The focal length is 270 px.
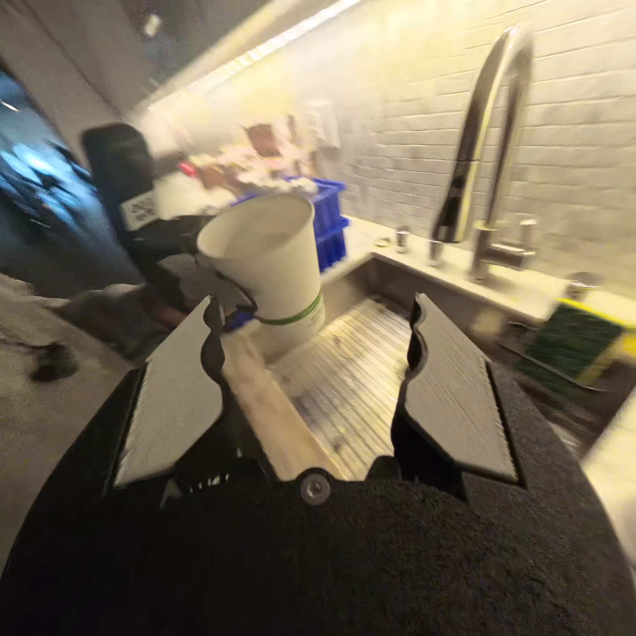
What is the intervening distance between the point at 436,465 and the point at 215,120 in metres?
1.86

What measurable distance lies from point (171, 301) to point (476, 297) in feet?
1.80

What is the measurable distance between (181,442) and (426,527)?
0.06 meters

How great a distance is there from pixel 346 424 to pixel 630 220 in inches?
23.06

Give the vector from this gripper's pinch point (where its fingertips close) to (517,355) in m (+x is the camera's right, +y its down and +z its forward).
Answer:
(0.348, 0.080, 0.313)

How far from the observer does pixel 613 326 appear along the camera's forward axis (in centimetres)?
37.9

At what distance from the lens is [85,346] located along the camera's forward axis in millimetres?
227

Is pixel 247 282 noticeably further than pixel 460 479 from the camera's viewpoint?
Yes

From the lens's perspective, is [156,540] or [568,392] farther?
[568,392]

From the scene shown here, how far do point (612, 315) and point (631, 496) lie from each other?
28.7 cm

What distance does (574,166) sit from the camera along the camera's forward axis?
0.41 m

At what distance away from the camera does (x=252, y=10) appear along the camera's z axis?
37.4 cm

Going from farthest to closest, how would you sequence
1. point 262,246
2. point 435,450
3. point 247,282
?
1. point 262,246
2. point 247,282
3. point 435,450

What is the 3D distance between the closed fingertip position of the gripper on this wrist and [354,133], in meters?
0.76

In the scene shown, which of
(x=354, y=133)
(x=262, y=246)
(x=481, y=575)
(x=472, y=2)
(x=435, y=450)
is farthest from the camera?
(x=354, y=133)

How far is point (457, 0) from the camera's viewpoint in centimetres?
41.7

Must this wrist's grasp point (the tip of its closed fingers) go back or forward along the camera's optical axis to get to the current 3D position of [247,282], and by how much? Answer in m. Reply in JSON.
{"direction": "forward", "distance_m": 0.034}

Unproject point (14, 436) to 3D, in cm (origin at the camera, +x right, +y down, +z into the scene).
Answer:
(-16.2, 6.3, 14.3)

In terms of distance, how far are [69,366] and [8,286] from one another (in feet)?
0.33

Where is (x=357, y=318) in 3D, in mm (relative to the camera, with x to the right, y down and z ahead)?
(119, 1, 804)

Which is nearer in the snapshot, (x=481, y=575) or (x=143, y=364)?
(x=481, y=575)

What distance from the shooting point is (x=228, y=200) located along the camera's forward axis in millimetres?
1496

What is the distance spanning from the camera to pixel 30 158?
3122 mm

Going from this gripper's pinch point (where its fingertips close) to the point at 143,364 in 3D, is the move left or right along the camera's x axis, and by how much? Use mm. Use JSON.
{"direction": "left", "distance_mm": 57}

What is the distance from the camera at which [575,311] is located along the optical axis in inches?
16.03

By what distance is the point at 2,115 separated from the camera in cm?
282.0

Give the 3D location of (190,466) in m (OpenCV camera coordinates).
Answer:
(-0.029, 0.034, 0.061)
